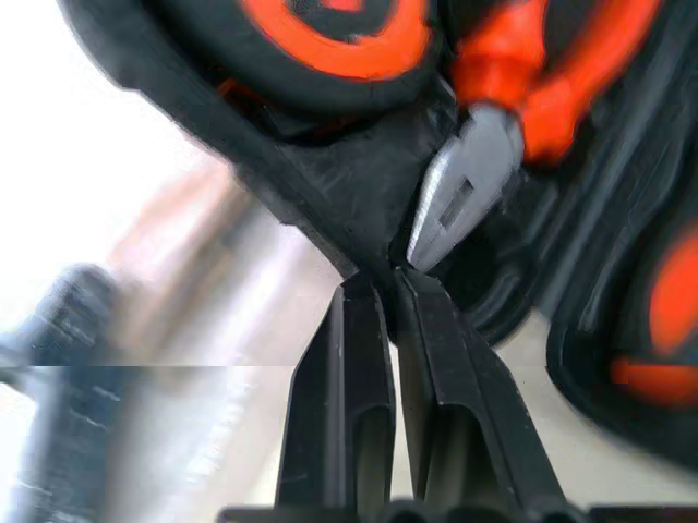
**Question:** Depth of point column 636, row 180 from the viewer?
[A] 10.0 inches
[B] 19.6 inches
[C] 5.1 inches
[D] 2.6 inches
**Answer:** [C] 5.1 inches

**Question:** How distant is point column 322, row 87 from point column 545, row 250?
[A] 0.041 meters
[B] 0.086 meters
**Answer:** [B] 0.086 meters

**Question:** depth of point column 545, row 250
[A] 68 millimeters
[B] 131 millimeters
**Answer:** [B] 131 millimeters

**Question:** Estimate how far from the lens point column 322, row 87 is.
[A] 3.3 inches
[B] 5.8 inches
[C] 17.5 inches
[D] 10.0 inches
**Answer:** [A] 3.3 inches

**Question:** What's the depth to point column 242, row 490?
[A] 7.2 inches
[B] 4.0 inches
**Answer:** [A] 7.2 inches

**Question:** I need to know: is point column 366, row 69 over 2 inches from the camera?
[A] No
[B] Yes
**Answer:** [B] Yes

